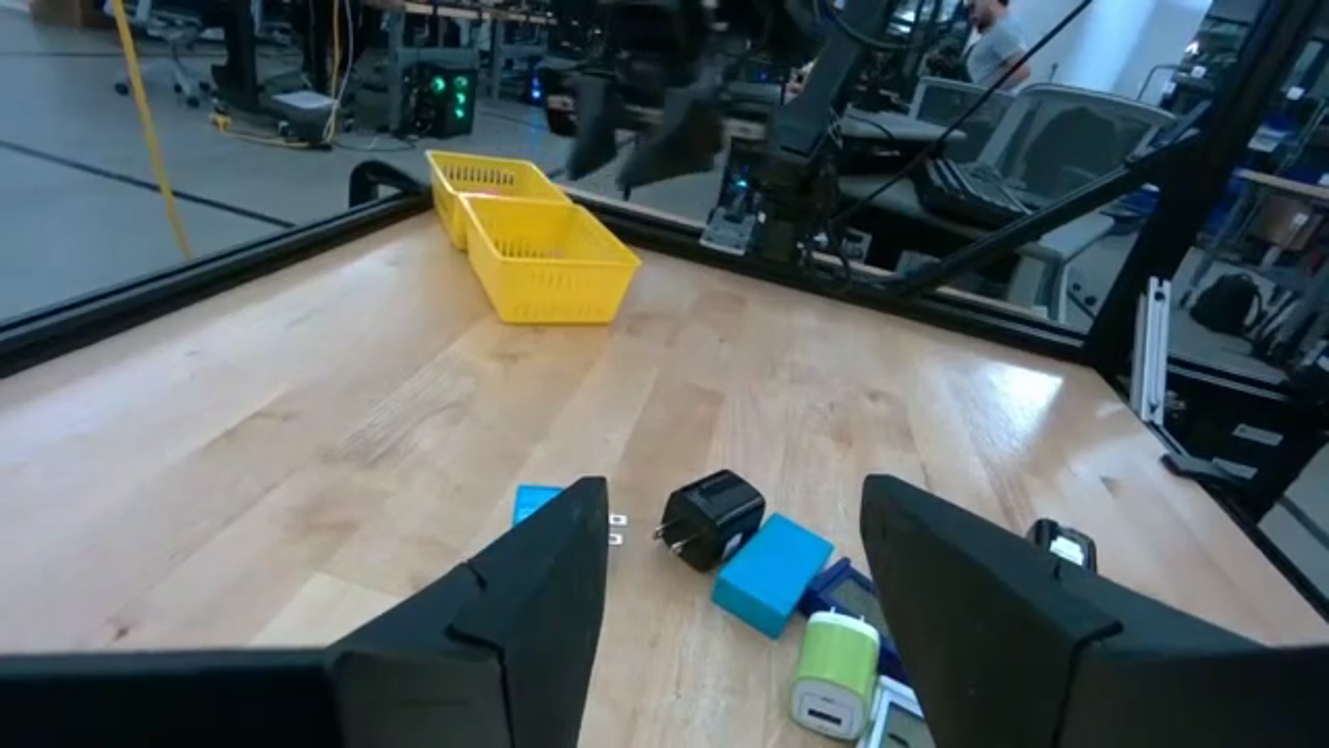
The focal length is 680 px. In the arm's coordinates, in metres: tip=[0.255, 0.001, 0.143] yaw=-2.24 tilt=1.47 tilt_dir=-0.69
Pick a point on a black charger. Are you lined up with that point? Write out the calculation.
Black charger: at (717, 505)
Where the gripper would land if lowered straight down: below the image
Error right in the image ~ 0.040 m
Error up in the image ~ 0.167 m
Image right, in the arm's axes = (cos(yaw), sin(yaw)) = (cos(-2.24), sin(-2.24)) = (-0.620, -0.784)
Image up, in the arm's axes = (-sin(yaw), cos(yaw)) = (0.784, -0.620)
Move = error right * image right + error up * image up = 0.040 * (-0.620, -0.784) + 0.167 * (0.784, -0.620) = (0.106, -0.135) m
Goal = tip + move = (0.255, 0.001) + (0.106, -0.135) = (0.361, -0.134) m
Length of the move = sqrt(0.106**2 + (-0.135)**2) = 0.172 m
Lined up (within 0.02 m)? 0.172 >= 0.02, so no
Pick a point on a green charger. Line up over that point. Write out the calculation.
Green charger: at (842, 643)
Where the gripper would land if lowered straight down: below the image
Error right in the image ~ 0.086 m
Error up in the image ~ 0.097 m
Image right, in the arm's axes = (cos(yaw), sin(yaw)) = (cos(-2.24), sin(-2.24)) = (-0.620, -0.784)
Image up, in the arm's axes = (-sin(yaw), cos(yaw)) = (0.784, -0.620)
Move = error right * image right + error up * image up = 0.086 * (-0.620, -0.784) + 0.097 * (0.784, -0.620) = (0.023, -0.128) m
Goal = tip + move = (0.255, 0.001) + (0.023, -0.128) = (0.278, -0.127) m
Length of the move = sqrt(0.023**2 + (-0.128)**2) = 0.130 m
Already lined up (within 0.02 m)? 0.130 >= 0.02, so no
